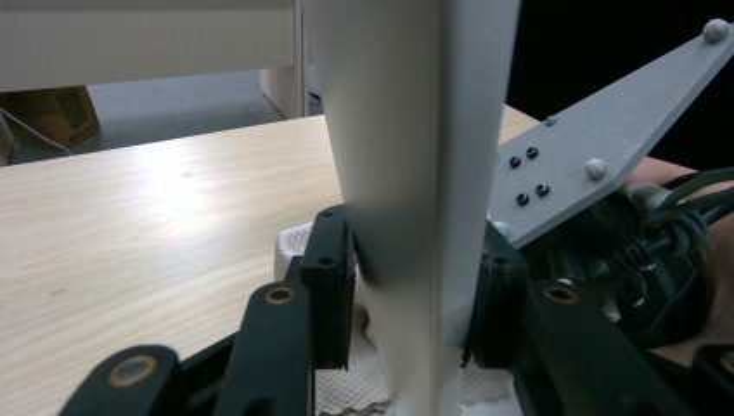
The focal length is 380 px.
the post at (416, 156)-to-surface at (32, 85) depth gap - 1200 millimeters
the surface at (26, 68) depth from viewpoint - 1220 millimeters
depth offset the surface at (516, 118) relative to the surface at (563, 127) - 451 millimeters
